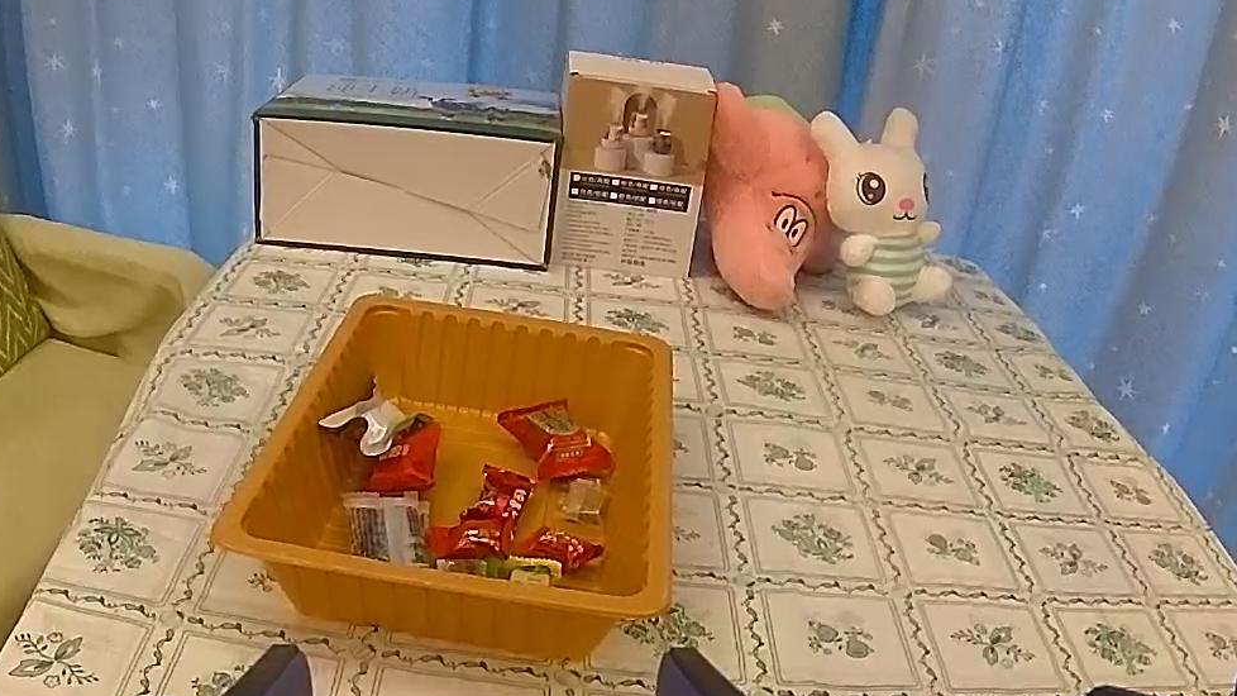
| nearer the camera, the long white box at pixel (402, 187) or the patterned tablecloth at pixel (889, 523) | the patterned tablecloth |
| nearer the camera, the white bunny plush at pixel (883, 213) or the orange tray at pixel (510, 339) | the orange tray |
| width (the orange tray at pixel (510, 339)) | 8.5 inches |
| the small upright box at pixel (636, 162) distance to camera | 32.3 inches |
| the pink plush at pixel (763, 206) camera depth | 32.9 inches |
